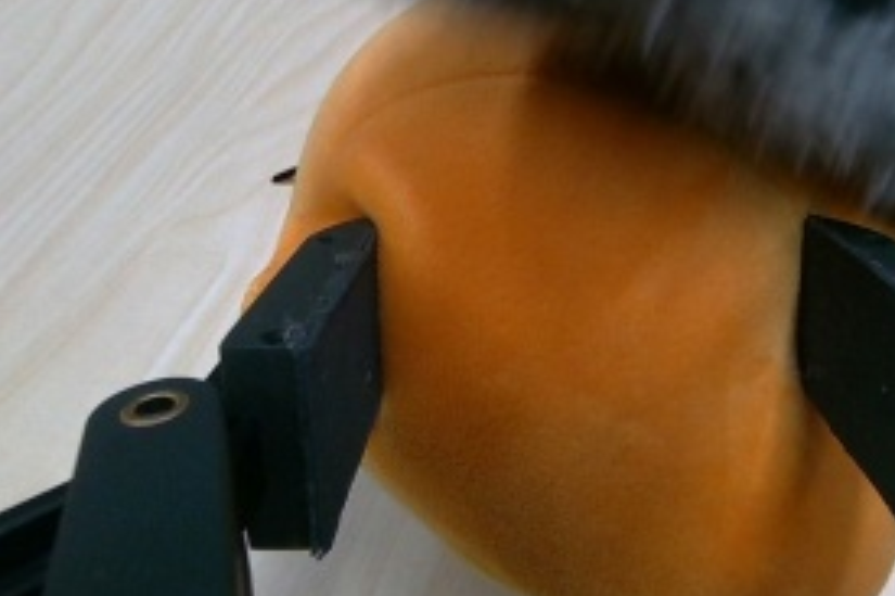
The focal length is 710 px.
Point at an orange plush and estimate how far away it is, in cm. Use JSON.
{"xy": [603, 444], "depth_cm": 8.7}
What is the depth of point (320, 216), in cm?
10.0
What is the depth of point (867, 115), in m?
0.08
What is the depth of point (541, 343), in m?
0.09
